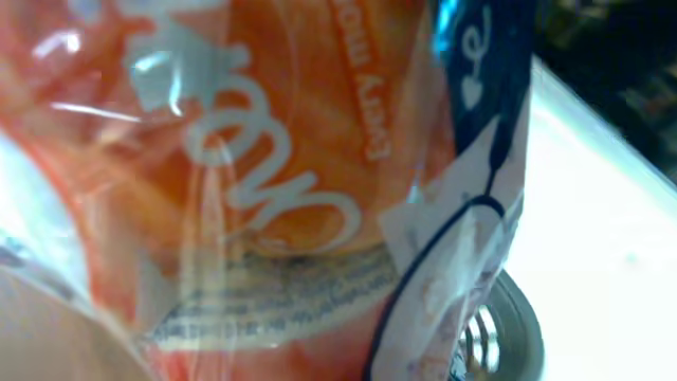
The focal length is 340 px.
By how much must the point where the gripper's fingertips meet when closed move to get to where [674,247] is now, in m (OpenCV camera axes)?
(0.315, 0.019, 0.221)

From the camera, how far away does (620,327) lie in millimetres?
382

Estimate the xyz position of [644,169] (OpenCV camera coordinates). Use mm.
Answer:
(318, -20, 350)

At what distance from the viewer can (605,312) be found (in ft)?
1.27

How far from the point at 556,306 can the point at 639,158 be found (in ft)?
0.66

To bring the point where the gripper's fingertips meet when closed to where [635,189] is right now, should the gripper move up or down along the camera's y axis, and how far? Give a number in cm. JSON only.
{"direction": "up", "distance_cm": 3.4}

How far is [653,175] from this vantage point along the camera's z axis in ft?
1.14

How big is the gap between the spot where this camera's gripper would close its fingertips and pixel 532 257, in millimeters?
424

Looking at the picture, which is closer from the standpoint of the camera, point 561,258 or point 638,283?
point 638,283

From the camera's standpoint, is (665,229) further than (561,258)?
No

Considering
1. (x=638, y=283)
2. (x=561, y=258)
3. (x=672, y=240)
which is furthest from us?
(x=561, y=258)

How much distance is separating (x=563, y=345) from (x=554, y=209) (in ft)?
0.65

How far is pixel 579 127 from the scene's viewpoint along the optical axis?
35.3cm

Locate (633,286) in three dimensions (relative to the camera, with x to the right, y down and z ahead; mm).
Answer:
(311, 102, 356)

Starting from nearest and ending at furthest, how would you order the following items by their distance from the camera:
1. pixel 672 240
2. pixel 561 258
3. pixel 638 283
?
pixel 672 240 → pixel 638 283 → pixel 561 258

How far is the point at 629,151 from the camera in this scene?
1.173 feet

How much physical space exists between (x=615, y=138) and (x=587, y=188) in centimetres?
6.4

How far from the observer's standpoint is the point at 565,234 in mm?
390

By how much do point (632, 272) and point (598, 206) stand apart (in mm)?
76

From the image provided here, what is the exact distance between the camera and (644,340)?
368 mm

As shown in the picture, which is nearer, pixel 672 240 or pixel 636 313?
pixel 672 240

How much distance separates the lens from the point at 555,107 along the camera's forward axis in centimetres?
36.1

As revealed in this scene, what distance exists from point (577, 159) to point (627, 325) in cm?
19.7

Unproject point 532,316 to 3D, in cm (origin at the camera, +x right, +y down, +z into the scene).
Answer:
(19.7, 12.8, 34.0)

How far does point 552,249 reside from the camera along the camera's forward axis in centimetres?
40.8

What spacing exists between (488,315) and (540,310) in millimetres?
136
